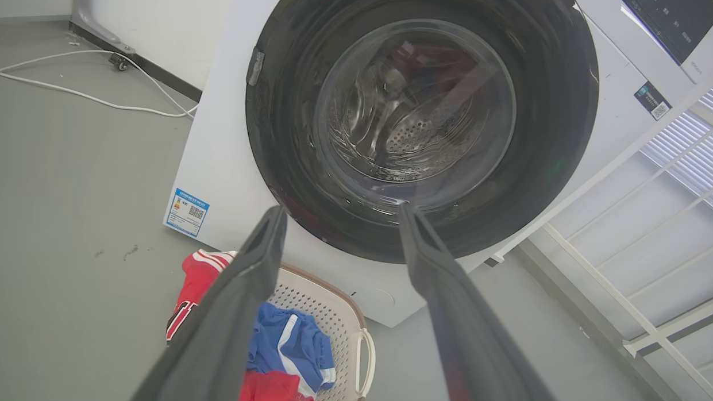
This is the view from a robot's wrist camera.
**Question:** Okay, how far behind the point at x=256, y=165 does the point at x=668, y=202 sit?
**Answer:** around 90.5 cm

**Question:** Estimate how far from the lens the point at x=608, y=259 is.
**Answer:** around 158.2 cm

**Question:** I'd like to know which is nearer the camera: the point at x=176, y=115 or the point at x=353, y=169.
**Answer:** the point at x=353, y=169

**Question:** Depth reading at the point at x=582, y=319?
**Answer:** around 154.0 cm

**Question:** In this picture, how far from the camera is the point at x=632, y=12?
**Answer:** around 34.2 cm

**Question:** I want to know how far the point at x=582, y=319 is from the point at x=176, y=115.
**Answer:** around 217.9 cm

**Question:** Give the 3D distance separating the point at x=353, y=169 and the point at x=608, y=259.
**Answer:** around 184.5 cm

